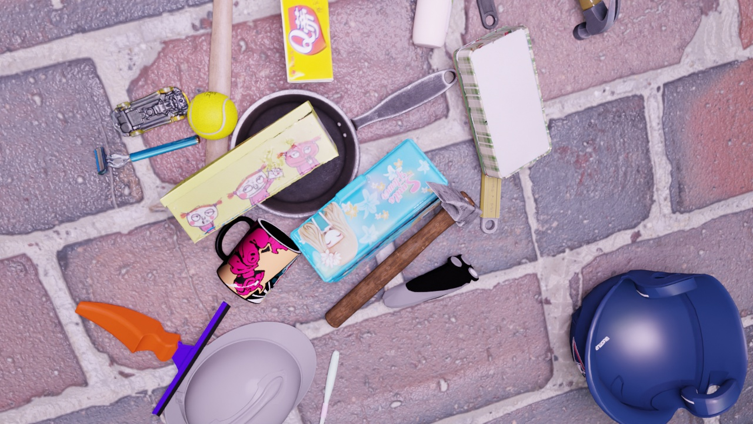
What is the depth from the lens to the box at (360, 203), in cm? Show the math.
Edges: (308, 262), (432, 163)
Actual span parallel to the image plane ≈ 24.2 cm
Span in the image = √((432 − 308)² + (262 − 163)²) = 159 px
Focal length ≈ 540 px
Distance from the camera = focal length × actual span / span in the image = 540 × 24.2 / 159 = 82.2 cm
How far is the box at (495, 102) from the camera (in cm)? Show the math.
Edges: (487, 33), (518, 171)
Actual span parallel to the image plane ≈ 20.9 cm
Span in the image = √((518 − 487)² + (171 − 33)²) = 141 px
Distance from the camera = focal length × actual span / span in the image = 540 × 20.9 / 141 = 80.0 cm
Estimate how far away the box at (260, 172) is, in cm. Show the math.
Edges: (176, 219), (323, 127)
Actual span parallel to the image plane ≈ 23.1 cm
Span in the image = √((323 − 176)² + (219 − 127)²) = 173 px
Distance from the camera = focal length × actual span / span in the image = 540 × 23.1 / 173 = 72.1 cm
